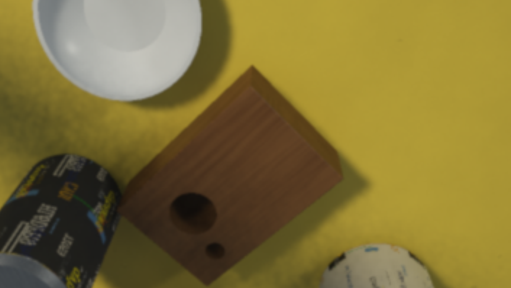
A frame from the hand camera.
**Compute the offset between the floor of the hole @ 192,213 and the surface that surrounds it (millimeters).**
30

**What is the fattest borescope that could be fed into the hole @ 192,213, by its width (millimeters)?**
28

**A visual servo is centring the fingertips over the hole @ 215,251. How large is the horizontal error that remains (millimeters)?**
83

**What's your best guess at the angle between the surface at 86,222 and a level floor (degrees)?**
90

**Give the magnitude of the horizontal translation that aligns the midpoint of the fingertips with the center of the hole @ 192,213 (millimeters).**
66

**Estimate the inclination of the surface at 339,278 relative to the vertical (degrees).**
0

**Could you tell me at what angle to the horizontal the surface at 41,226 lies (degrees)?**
90

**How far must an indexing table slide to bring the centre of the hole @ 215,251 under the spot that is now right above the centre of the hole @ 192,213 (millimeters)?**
29

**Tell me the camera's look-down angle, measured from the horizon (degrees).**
67

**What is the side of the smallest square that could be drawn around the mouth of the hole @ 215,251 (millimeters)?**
12

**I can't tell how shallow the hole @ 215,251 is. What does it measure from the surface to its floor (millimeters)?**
10

